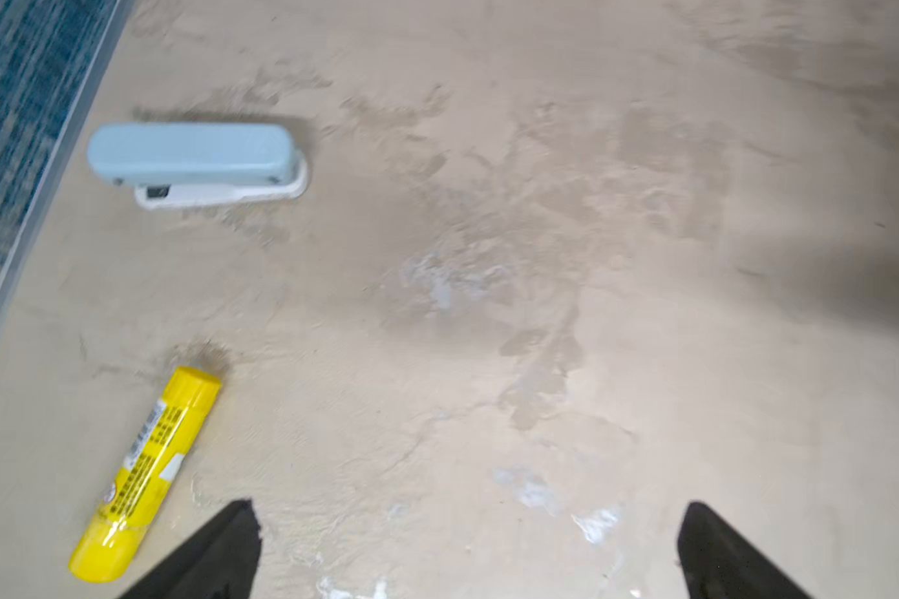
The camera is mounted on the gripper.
the stapler at [194, 163] depth along approach from the gripper tips - 7.2 inches
Up/down to aim the fingers at the stapler at [194, 163] (camera frame) - up
left/right shift for the yellow glue stick at [147, 475] - left 6.5 inches
